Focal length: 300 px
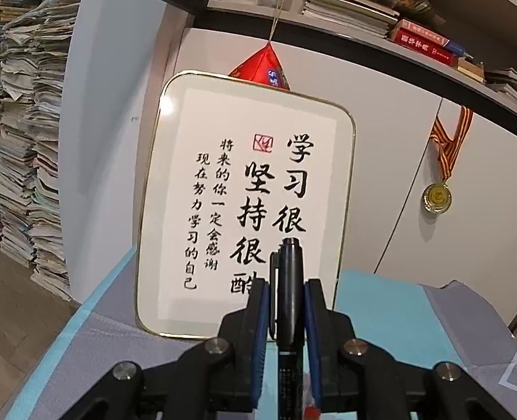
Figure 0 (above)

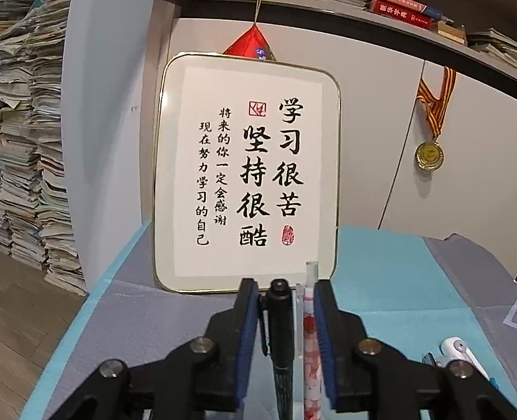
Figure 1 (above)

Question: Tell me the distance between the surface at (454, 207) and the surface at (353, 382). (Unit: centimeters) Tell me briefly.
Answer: Straight line: 69.8 centimeters.

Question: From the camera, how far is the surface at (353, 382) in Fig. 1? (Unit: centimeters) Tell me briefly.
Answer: Around 6.4 centimeters.

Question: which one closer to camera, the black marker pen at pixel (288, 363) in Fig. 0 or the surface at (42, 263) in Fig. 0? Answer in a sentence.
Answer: I'd say the black marker pen at pixel (288, 363) in Fig. 0.

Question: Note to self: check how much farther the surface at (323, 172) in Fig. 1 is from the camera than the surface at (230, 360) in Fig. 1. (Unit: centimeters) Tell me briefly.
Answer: Roughly 23.8 centimeters farther from the camera.

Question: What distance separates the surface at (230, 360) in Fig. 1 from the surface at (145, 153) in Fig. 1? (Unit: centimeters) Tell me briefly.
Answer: About 60.2 centimeters apart.

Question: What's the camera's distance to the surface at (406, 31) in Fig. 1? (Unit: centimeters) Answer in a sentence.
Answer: The depth is 47.5 centimeters.

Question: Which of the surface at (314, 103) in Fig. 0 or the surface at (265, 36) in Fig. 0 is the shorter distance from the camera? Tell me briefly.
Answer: The surface at (314, 103) in Fig. 0.

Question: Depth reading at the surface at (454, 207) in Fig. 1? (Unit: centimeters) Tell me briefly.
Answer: Maybe 60.6 centimeters.

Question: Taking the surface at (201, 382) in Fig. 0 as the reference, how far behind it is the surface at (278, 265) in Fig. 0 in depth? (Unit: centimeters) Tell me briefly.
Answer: Close to 5.7 centimeters.

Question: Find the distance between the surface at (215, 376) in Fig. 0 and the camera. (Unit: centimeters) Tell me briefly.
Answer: About 7.1 centimeters.

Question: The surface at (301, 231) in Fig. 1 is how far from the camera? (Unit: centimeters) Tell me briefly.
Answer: 31.0 centimeters from the camera.

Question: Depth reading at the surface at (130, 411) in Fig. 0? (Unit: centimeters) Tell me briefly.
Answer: 5.4 centimeters from the camera.

